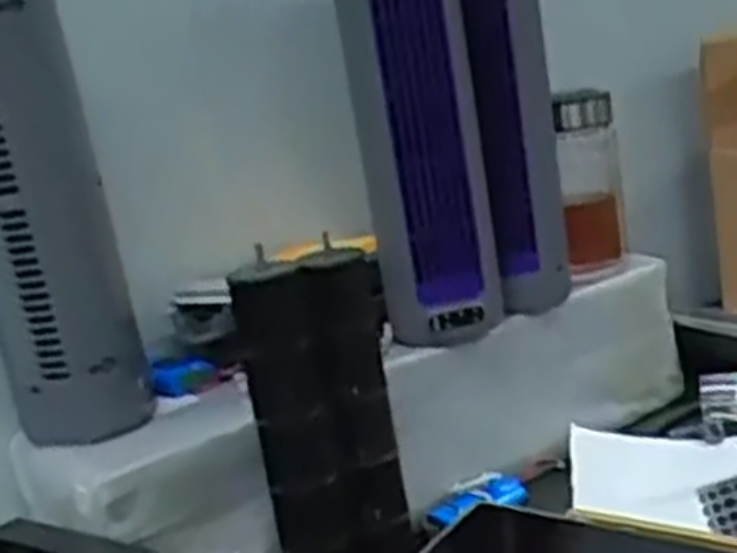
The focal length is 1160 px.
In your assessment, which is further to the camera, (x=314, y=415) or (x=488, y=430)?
(x=488, y=430)

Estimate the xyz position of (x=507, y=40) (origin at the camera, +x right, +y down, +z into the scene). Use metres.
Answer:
(0.095, -0.162, 0.793)

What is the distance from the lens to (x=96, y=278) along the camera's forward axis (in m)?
0.74

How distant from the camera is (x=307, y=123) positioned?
837mm

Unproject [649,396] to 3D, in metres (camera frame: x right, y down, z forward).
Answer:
(0.237, 0.102, 0.957)

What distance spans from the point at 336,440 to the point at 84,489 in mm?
143

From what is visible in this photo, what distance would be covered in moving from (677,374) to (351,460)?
0.38 metres

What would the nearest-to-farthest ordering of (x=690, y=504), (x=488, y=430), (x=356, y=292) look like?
(x=356, y=292) → (x=690, y=504) → (x=488, y=430)

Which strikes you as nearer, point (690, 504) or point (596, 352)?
point (690, 504)

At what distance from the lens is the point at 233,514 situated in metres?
0.74

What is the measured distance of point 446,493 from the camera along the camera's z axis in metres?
0.81

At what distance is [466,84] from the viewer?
0.78 meters

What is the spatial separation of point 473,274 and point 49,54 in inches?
11.82

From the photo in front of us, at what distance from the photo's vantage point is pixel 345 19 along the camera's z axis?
2.560ft

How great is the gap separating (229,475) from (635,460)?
12.56 inches

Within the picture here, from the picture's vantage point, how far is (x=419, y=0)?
76.8 centimetres

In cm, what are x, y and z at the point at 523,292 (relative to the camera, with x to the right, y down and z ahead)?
(11.7, 1.2, 87.0)

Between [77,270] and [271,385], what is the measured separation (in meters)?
0.14

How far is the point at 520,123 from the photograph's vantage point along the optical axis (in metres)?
0.80

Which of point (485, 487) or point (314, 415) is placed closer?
point (314, 415)

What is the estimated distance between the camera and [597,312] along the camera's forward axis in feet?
3.05

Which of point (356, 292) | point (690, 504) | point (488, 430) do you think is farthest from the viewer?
point (488, 430)

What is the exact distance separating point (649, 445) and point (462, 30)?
0.35m
